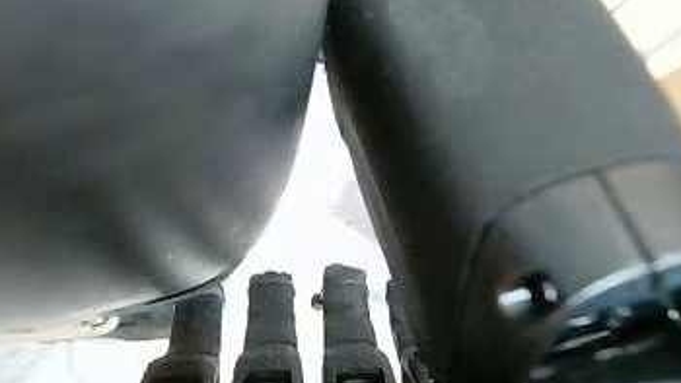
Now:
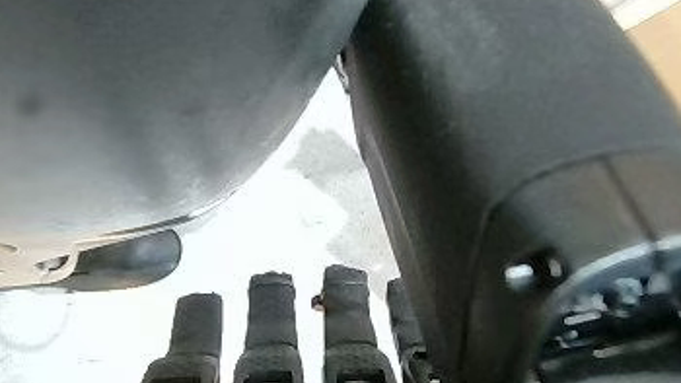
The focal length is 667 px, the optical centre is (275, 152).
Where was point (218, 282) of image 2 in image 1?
hidden
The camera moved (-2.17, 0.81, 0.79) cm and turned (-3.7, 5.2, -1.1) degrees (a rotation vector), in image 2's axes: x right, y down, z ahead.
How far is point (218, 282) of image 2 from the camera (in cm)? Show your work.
Match in image 1: hidden, so can't triangulate
Depth ≈ 77.5 cm
